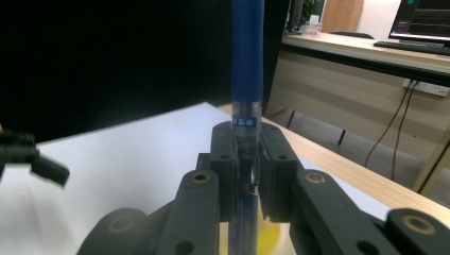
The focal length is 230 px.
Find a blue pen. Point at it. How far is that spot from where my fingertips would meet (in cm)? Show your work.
Where the fingertips would meet: pixel (242, 140), depth ≈ 11.2 cm
Blue pen: pixel (247, 21), depth ≈ 7.6 cm
Forward = object depth - fingertip depth = 7.6 - 11.2 = -3.6 cm
Right of the fingertips ≈ -0.1 cm
Down from the fingertips ≈ -4.1 cm
Straight-line distance = √(forward² + right² + down²) = √((-3.6)² + (-0.1)² + (-4.1)²) = 5.5 cm
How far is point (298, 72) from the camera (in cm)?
159.6
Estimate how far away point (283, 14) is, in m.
1.170
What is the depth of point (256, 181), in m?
0.088
